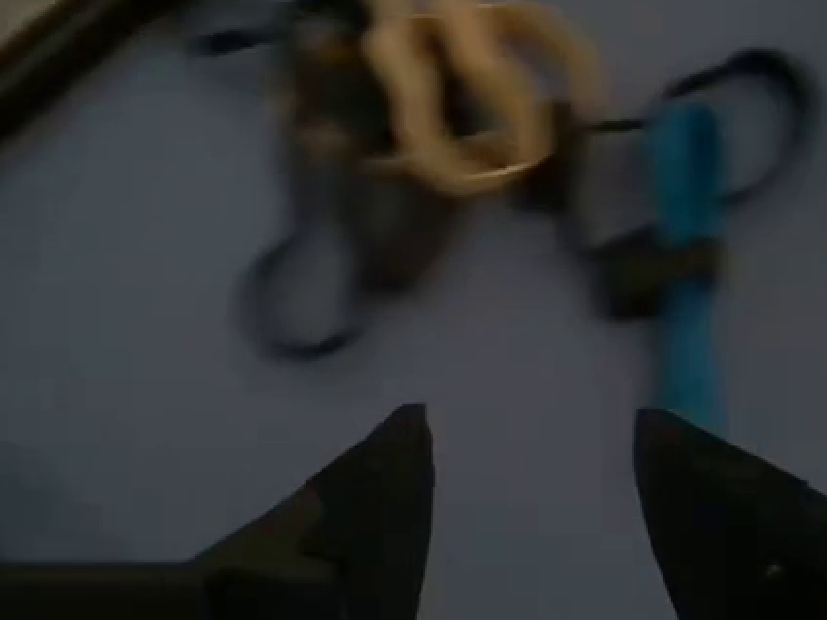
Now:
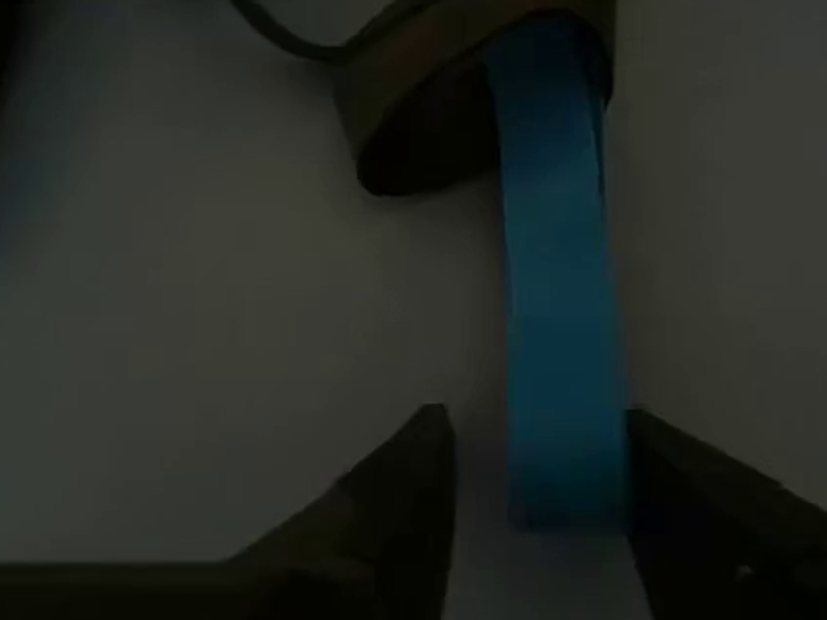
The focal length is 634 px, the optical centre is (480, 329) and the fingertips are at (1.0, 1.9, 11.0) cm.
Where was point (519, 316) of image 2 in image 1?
[668, 387]
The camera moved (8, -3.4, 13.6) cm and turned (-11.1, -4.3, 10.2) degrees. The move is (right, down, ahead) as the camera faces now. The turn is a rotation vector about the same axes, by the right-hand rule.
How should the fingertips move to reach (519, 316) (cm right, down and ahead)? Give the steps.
Same point in image 1: (668, 387)
Lens distortion: small
With the camera's turn undone = (668, 387) rotated by (11.1, 4.3, -10.2) degrees = (719, 224)
Shift in x = 719 - 519 = 200 px
Pixels from centre = 719 - 480 = 239 px
Depth = (focal length * move right - pixels from centre * move ahead) / shift = (634 * 8 - 239 * 13.6) / 200 = (5072 - 3250.4) / 200 = 1821.6 / 200 = 9.1 cm
Right of the camera = (x - centre x) * depth / focal length = (519 - 480) * 9.1 / 634 = 0.6 cm
Down from the camera = (y - centre y) * depth / focal length = (316 - 329) * 9.1 / 634 = -0.2 cm
Offset = (right, down, depth) - fingertips = (0.6, -0.2, 9.1) - (1.0, 1.9, 11.0) = (-0.4, -2.1, -1.9) cm
Between the fingers? no
